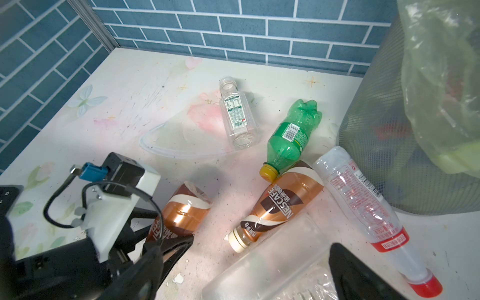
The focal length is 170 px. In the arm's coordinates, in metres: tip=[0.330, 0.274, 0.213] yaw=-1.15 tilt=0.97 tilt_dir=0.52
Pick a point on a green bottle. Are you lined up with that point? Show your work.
Green bottle: at (289, 140)
Spot straight below the gripper: (260, 254)
Offset right in the image ≈ 0.059 m
Offset up in the image ≈ 0.156 m
Image right, in the arm's axes = (cos(yaw), sin(yaw)) = (cos(-1.15), sin(-1.15)) = (0.408, -0.913)
Image up, in the arm's axes = (-sin(yaw), cos(yaw)) = (0.913, 0.408)
Move = offset right × image right + offset up × image up = 0.059 × (0.408, -0.913) + 0.156 × (0.913, 0.408) = (0.166, 0.010) m
Goal = tip + move = (0.330, 0.274) + (0.166, 0.010) = (0.496, 0.284) m
Distance to move = √(0.166² + 0.010²) = 0.166 m
Lined up (within 0.02 m)? 0.166 ≥ 0.02, so no
